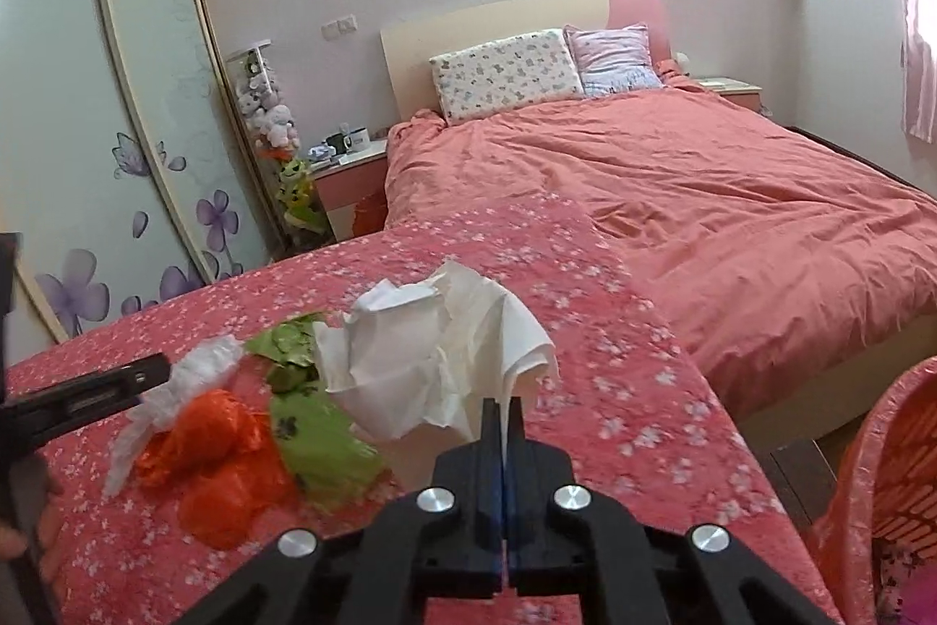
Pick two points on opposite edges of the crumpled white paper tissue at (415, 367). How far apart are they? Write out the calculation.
Real size ~ 6.7 cm
Edges: (350, 419), (512, 293)
Size in pixels = sqrt((512 - 350)**2 + (419 - 293)**2) = 205 px
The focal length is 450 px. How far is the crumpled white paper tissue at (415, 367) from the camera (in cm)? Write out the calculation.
Depth = focal length * real size / size in pixels = 450 * 6.7 / 205 = 14.7 cm
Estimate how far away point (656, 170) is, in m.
1.143
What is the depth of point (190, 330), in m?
0.369
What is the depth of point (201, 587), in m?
0.154
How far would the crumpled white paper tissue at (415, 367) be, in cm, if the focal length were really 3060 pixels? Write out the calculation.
Depth = focal length * real size / size in pixels = 3060 * 6.7 / 205 = 100.0 cm
